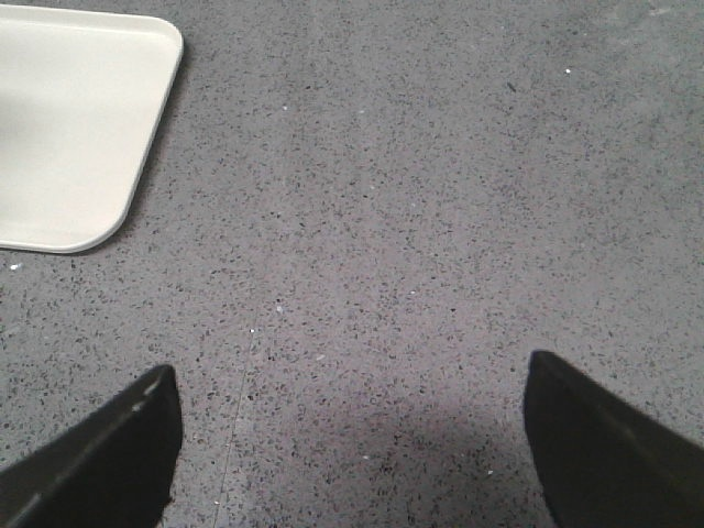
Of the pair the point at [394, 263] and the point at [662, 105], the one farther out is the point at [662, 105].
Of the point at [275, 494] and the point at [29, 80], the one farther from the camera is the point at [29, 80].
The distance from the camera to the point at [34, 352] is 311 mm.
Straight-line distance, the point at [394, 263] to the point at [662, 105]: 264 mm.
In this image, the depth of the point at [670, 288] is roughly 347 mm.
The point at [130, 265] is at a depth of 341 mm.
